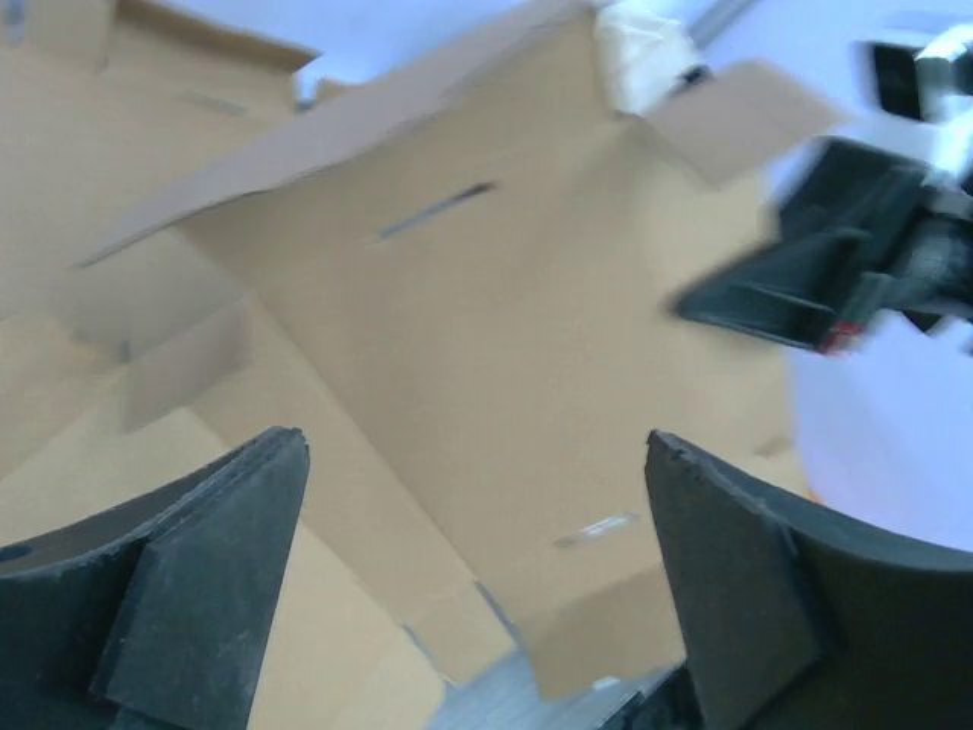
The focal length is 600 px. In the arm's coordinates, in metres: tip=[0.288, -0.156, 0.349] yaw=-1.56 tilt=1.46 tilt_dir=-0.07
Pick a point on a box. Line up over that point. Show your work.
Box: at (427, 274)
Spot straight below the gripper: (165, 620)
Error right in the picture ≈ 0.026 m
Error up in the picture ≈ 0.120 m
Picture right, in the arm's axes = (cos(yaw), sin(yaw)) = (cos(-1.56), sin(-1.56)) = (0.011, -1.000)
Picture up, in the arm's axes = (-sin(yaw), cos(yaw)) = (1.000, 0.011)
Move = error right × picture right + error up × picture up = 0.026 × (0.011, -1.000) + 0.120 × (1.000, 0.011) = (0.120, -0.025) m
Target = tip + move = (0.288, -0.156) + (0.120, -0.025) = (0.408, -0.181) m
Distance to move = √(0.120² + (-0.025)²) = 0.123 m
Lined up before moving (within 0.02 m)? 0.123 ≥ 0.02, so no
